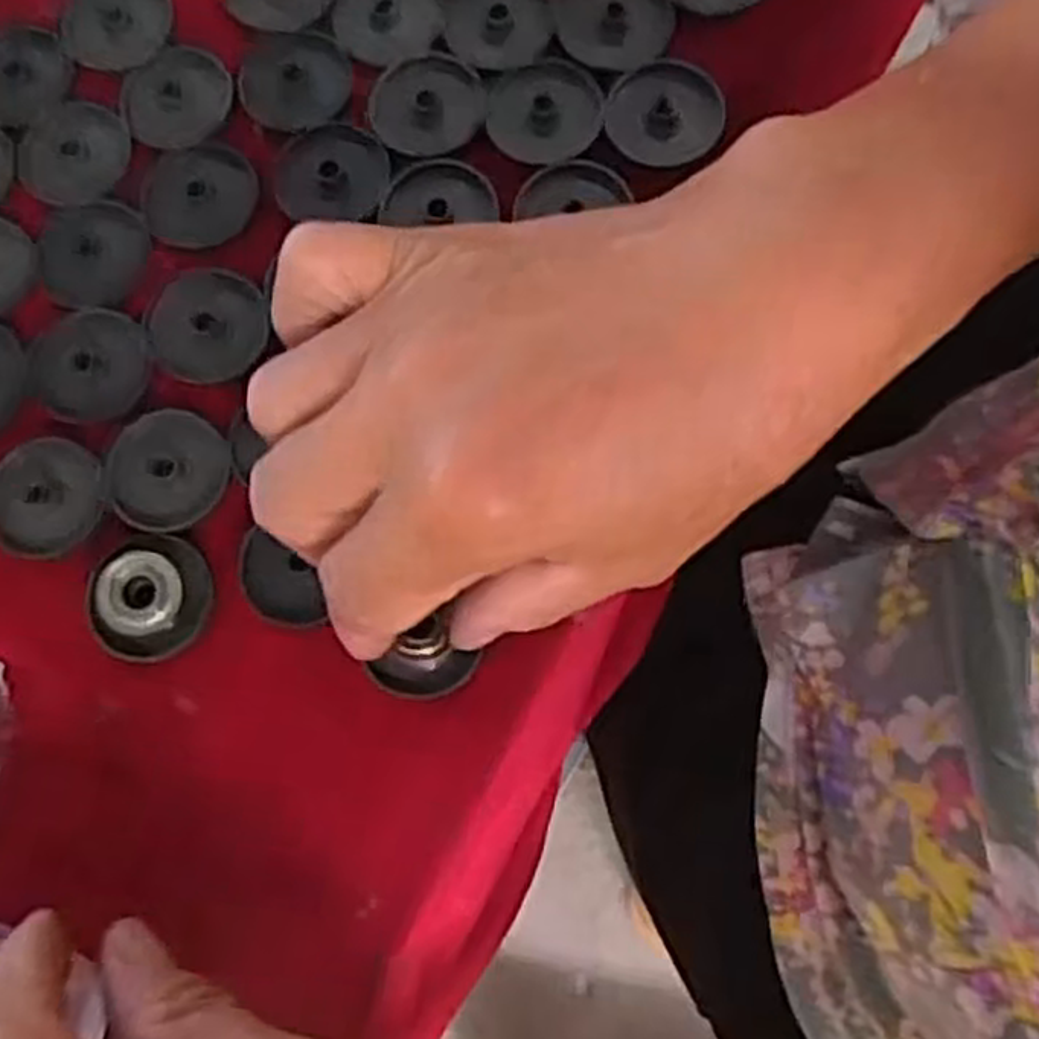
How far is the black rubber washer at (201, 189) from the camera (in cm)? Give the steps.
Opposite edges: (142, 194), (260, 194)
Actual size: about 3.4 cm
Apparent size = 260 - 142 = 118 px
Focal length: about 1100 px
Depth = focal length * actual size / apparent size = 1100 * 3.4 / 118 = 31.7 cm
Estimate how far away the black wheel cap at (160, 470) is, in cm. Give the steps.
Opposite edges: (104, 469), (233, 469)
Actual size: about 3.5 cm
Apparent size = 233 - 104 = 129 px
Depth = focal length * actual size / apparent size = 1100 * 3.5 / 129 = 29.8 cm
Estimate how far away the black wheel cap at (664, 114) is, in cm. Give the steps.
Opposite edges: (602, 115), (727, 115)
Actual size: about 3.6 cm
Apparent size = 727 - 602 = 125 px
Depth = focal length * actual size / apparent size = 1100 * 3.6 / 125 = 31.7 cm
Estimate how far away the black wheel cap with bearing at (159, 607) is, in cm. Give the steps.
Opposite edges: (87, 598), (214, 598)
Actual size: about 3.3 cm
Apparent size = 214 - 87 = 127 px
Depth = focal length * actual size / apparent size = 1100 * 3.3 / 127 = 28.6 cm
